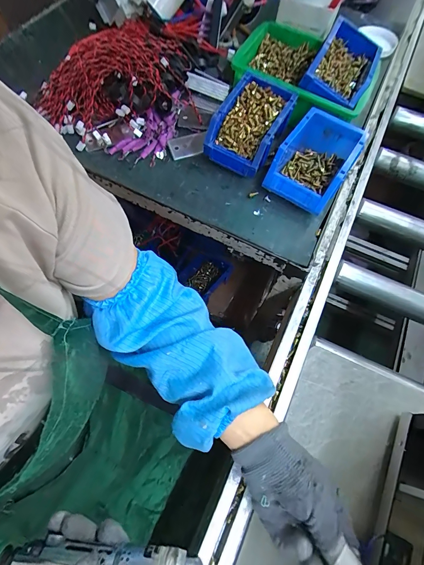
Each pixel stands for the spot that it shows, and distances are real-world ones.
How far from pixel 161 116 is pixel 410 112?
577mm

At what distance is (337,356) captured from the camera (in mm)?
436

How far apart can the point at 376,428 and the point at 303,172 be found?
1.347 feet

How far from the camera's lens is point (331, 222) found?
1.755 feet

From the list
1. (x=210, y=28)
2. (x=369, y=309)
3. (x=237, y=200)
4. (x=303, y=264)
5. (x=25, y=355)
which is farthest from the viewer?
(x=369, y=309)

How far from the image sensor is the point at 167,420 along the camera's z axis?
0.478 metres

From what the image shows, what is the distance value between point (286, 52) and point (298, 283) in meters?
0.471

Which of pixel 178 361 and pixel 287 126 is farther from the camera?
pixel 287 126

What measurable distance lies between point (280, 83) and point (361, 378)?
0.506 m

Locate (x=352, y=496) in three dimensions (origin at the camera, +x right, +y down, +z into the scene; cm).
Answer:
(16.6, 25.4, 35.8)

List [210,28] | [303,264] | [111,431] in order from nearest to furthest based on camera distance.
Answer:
[111,431] < [303,264] < [210,28]

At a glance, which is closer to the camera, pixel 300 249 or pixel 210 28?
pixel 300 249

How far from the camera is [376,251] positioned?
0.849m

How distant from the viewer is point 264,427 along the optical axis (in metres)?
0.301

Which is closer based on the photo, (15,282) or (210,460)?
(15,282)

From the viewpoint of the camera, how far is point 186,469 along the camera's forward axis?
532 millimetres

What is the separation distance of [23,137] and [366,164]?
0.612 metres

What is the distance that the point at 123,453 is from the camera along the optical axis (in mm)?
419

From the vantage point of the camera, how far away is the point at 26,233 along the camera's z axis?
7.77 inches

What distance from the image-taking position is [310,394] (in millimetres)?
415

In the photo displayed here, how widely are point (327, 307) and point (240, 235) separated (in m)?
0.826

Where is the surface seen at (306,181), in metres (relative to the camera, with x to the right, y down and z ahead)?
(0.164, -0.175, 0.523)

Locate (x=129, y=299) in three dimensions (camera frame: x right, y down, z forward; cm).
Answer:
(-8.1, 1.6, 29.4)
